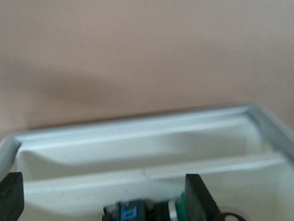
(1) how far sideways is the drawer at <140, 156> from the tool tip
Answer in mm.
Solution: Right 31 mm.
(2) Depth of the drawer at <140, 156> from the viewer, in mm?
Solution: 302 mm.
